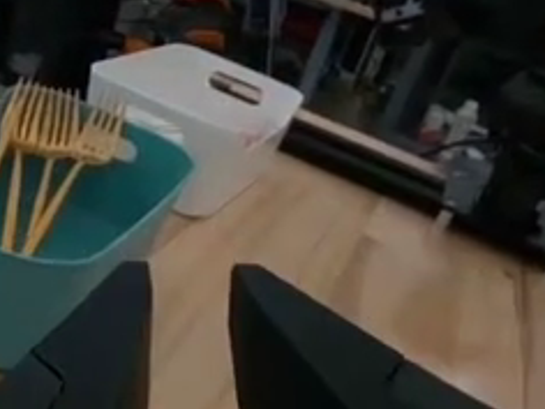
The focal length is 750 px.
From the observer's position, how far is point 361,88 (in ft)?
11.862

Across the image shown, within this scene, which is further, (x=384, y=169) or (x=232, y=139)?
(x=384, y=169)

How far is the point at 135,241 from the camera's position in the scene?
40.1 centimetres

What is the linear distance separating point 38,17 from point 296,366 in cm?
305.7

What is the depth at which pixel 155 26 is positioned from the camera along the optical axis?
2.799m

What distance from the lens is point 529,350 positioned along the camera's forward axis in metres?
0.590

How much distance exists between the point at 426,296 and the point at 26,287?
1.213 feet

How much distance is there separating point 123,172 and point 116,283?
399 mm

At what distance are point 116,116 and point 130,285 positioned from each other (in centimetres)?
40.7

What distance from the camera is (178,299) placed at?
479 mm

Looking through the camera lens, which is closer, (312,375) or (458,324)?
(312,375)

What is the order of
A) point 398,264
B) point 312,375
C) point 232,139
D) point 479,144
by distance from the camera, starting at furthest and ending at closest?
point 479,144 > point 398,264 > point 232,139 > point 312,375

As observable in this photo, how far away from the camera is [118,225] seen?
0.489 metres

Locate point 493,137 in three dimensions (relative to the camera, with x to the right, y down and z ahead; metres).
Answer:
(0.208, -0.066, 0.775)

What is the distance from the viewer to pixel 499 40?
601 millimetres

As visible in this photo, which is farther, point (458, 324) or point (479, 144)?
point (479, 144)

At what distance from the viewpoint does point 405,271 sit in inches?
25.17

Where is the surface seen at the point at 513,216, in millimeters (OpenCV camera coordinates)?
(223, 10, 763)

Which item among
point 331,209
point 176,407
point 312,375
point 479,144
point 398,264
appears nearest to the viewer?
point 312,375

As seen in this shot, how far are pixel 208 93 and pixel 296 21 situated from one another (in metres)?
2.721

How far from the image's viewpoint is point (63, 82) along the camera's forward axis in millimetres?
2967

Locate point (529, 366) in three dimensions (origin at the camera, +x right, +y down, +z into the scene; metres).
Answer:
(0.175, 0.112, 0.568)

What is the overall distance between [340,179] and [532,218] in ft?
0.588
